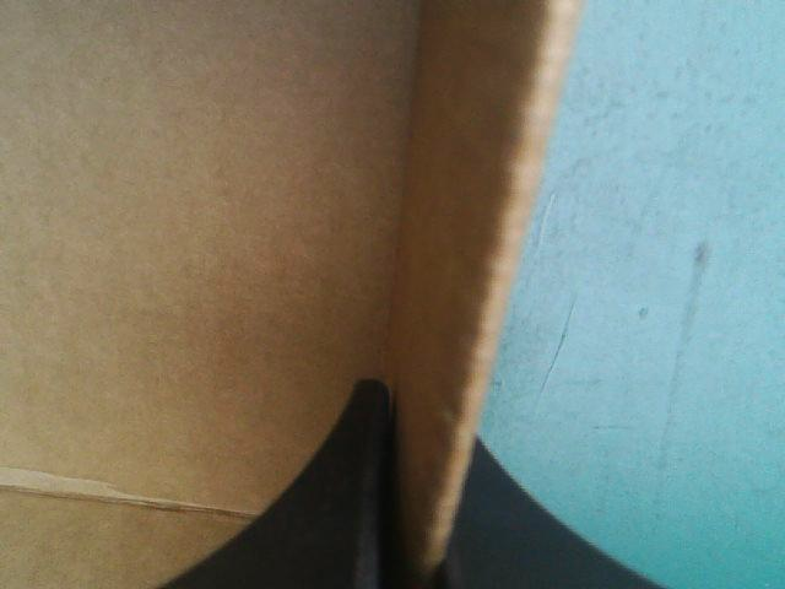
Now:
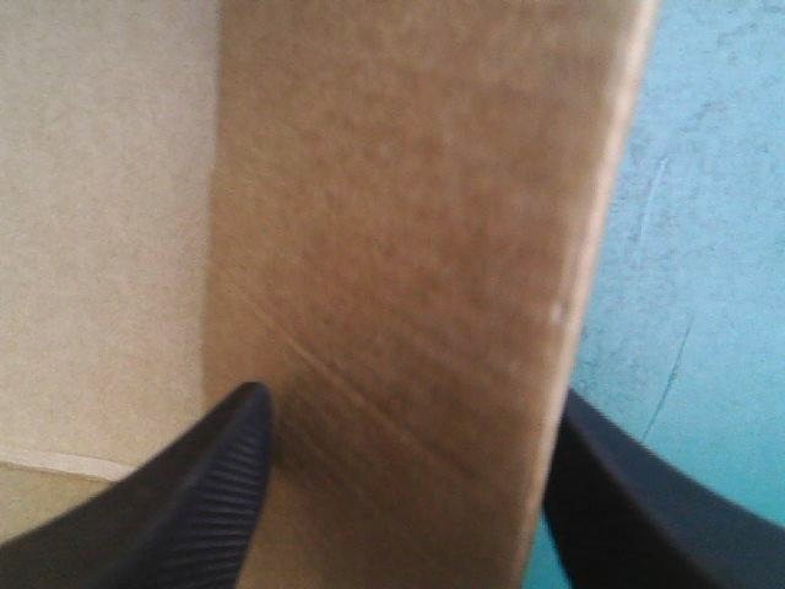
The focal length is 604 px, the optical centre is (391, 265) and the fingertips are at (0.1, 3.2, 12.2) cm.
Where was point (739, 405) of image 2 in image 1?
[607, 356]
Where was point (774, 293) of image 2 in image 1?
[627, 281]
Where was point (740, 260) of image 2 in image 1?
[604, 259]
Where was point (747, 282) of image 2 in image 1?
[609, 273]
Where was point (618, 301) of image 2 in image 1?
[527, 285]
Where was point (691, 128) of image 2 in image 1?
[569, 175]
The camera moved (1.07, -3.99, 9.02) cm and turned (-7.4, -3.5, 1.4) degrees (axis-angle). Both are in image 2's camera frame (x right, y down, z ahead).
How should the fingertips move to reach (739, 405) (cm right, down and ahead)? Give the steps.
In image 1: (607, 356)
Lens distortion: small
Without the rotation = (607, 356) rotated by (7.4, 3.5, -1.4) degrees = (648, 273)
Shift in y = 273 - 405 = -132 px
Pixels from centre = 273 - 265 = 8 px
Depth = (focal length · move down - pixels from centre · move ahead) / shift = (604 · (-3.99) - 8 · 9.02) / (-132) = (-2409.96 - 72.16) / (-132) = -2482.12 / (-132) = 18.8 cm
Right of the camera = (x - centre x) · depth / focal length = (739 - 391) · 18.8 / 604 = 10.8 cm
Down from the camera = (y - centre y) · depth / focal length = (405 - 265) · 18.8 / 604 = 4.4 cm
Offset = (right, down, depth) - fingertips = (10.8, 4.4, 18.8) - (0.1, 3.2, 12.2) = (10.7, 1.2, 6.6) cm
If I closed now, would that point be between the fingertips? no
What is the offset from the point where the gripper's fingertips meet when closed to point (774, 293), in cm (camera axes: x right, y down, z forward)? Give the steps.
In image 1: (627, 281)
Lens distortion: small
Without the rotation = (627, 281) rotated by (7.4, 3.5, -1.4) degrees = (672, 196)
Shift in x = 672 - 774 = -102 px
Pixels from centre = 672 - 391 = 281 px
Depth = (focal length · move right - pixels from centre · move ahead) / shift = (604 · 1.07 - 281 · 9.02) / (-102) = (646.28 - 2534.62) / (-102) = -1888.34 / (-102) = 18.5 cm
Right of the camera ≈ 11.6 cm
Down from the camera ≈ 0.8 cm
Offset = (right, down, depth) - fingertips = (11.6, 0.8, 18.5) - (0.1, 3.2, 12.2) = (11.5, -2.4, 6.3) cm
If I closed now, would that point be between the fingertips? no
